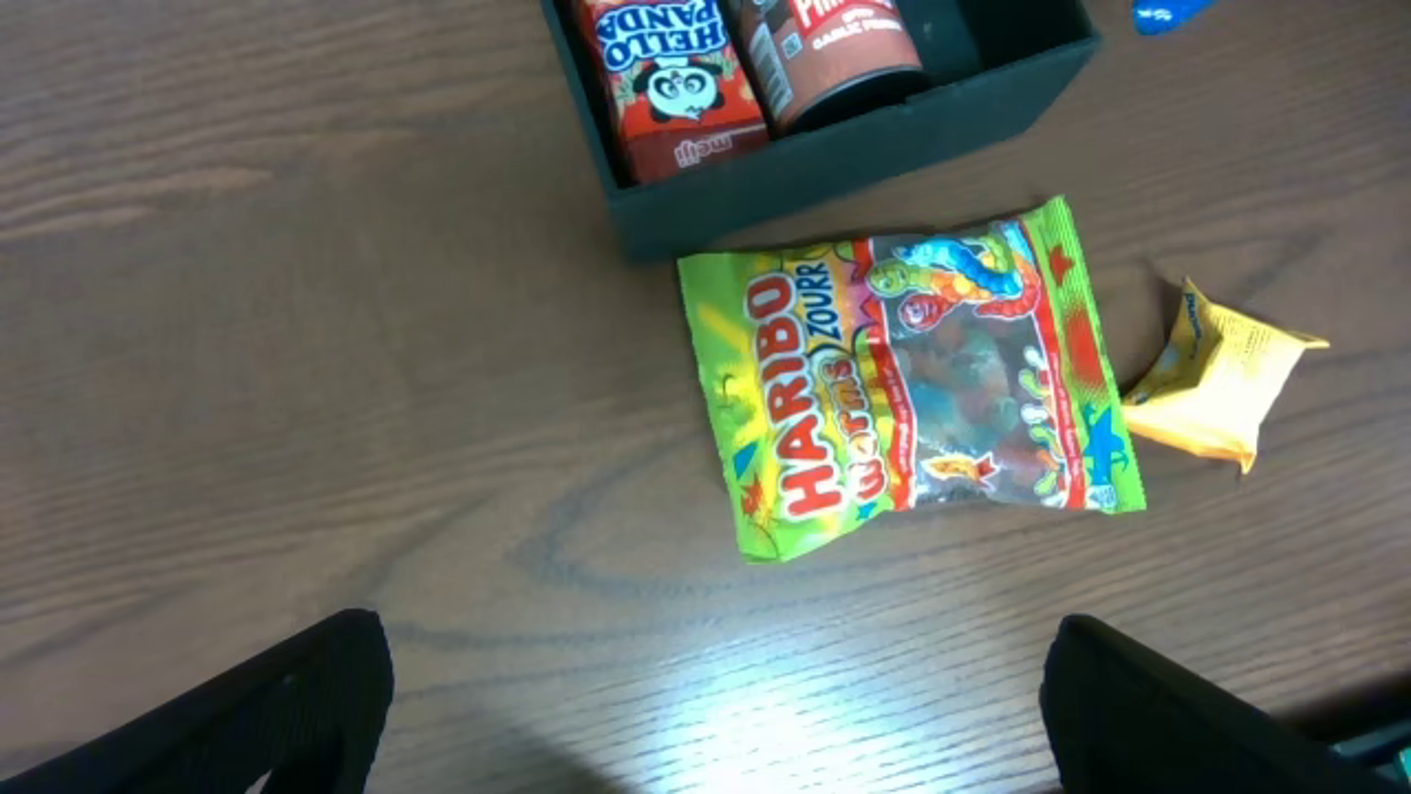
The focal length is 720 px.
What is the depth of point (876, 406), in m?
0.294
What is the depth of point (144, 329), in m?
0.341
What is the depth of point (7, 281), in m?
0.345
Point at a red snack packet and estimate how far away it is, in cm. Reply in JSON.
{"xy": [688, 117], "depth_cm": 29.5}
